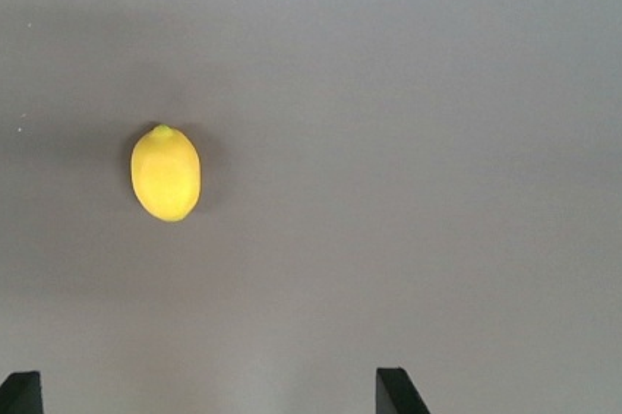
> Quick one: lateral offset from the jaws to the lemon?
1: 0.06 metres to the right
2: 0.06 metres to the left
2
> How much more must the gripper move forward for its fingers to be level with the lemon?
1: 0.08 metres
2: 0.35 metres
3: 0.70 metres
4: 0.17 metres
2
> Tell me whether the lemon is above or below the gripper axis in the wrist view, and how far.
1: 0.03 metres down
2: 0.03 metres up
2
